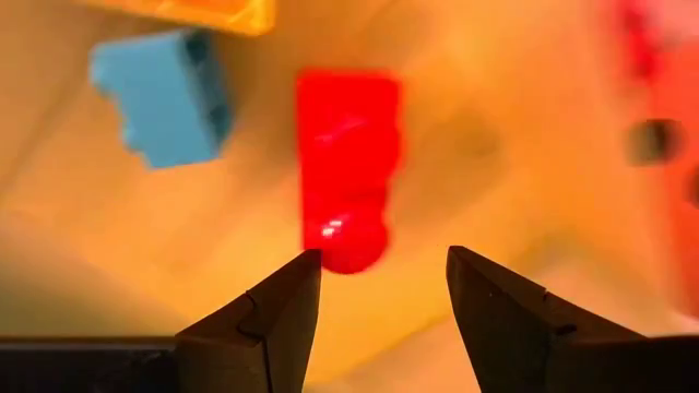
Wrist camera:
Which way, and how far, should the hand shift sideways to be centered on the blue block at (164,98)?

Left: 2 inches

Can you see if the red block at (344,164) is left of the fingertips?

Yes

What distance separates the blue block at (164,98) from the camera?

~3 inches

